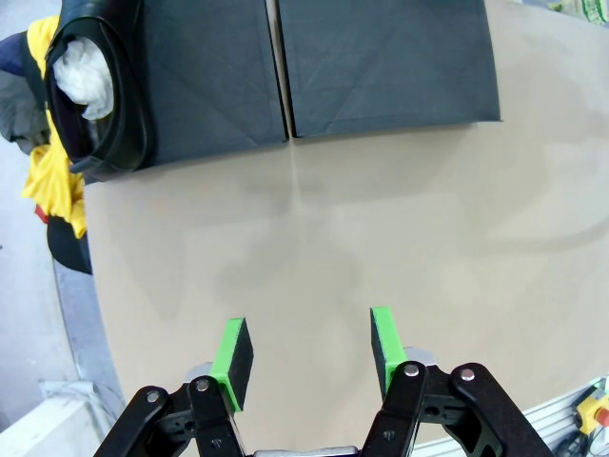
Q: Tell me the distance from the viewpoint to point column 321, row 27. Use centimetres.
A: About 27.8 centimetres
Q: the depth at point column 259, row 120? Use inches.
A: About 11.7 inches
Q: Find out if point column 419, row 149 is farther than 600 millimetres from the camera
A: No
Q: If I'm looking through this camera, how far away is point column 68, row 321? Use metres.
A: About 1.266 metres
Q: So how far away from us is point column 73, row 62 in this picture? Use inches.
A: About 8.2 inches
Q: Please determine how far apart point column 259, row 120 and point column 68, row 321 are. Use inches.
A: About 59.2 inches
